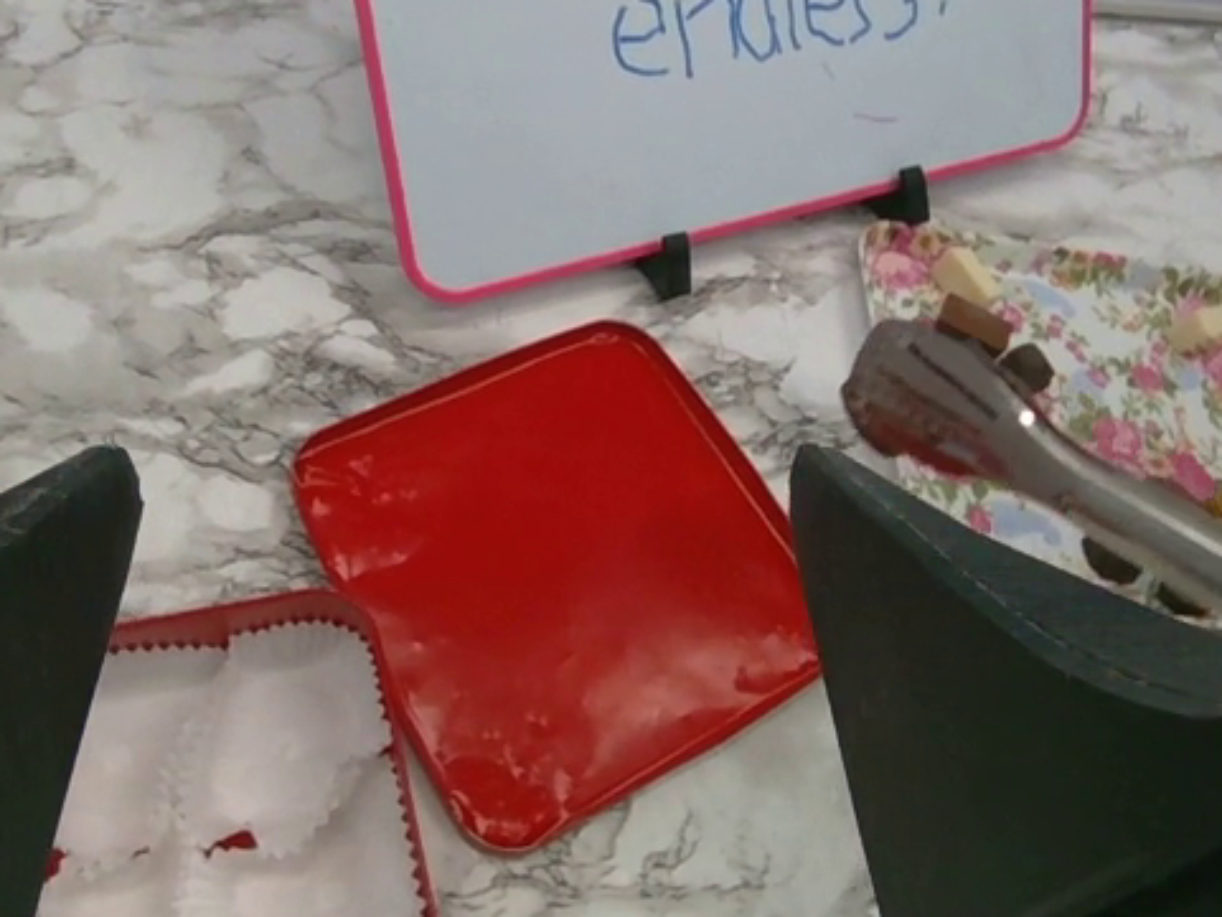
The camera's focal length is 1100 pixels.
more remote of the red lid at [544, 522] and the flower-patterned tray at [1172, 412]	the flower-patterned tray
